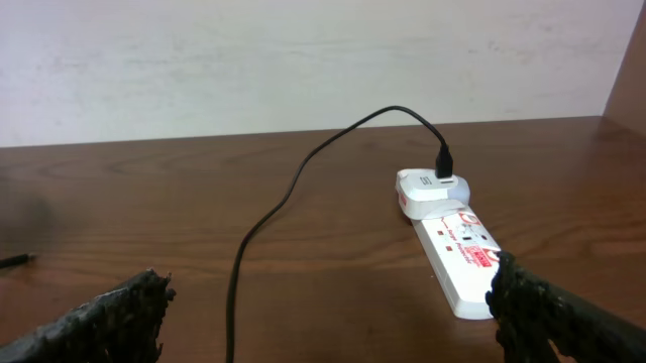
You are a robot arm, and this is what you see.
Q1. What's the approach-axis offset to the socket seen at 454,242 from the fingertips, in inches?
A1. 7.4

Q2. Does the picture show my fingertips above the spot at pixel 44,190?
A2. no

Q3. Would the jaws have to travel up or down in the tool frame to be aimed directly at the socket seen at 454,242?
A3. down

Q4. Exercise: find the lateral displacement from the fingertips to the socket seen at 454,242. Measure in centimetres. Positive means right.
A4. 12.8

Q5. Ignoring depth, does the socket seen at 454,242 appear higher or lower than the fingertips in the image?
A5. higher

